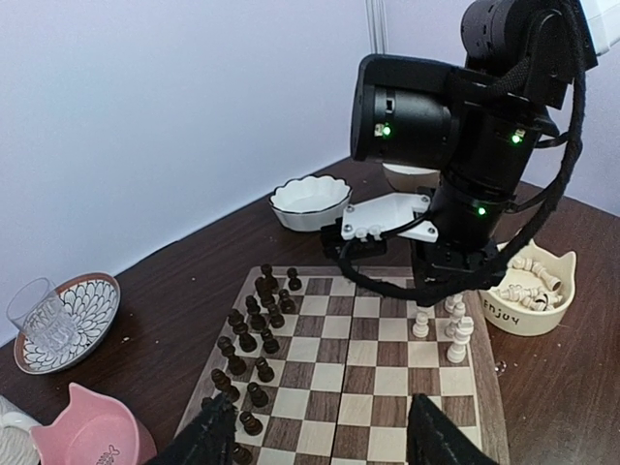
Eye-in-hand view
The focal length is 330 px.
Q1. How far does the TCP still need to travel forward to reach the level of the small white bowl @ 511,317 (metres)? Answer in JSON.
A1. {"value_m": 0.182}

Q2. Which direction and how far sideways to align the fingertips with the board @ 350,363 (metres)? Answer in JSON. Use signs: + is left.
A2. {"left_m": -0.026}

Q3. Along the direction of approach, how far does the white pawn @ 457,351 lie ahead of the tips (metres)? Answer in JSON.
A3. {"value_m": 0.143}

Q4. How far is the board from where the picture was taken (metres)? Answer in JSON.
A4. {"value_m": 0.292}

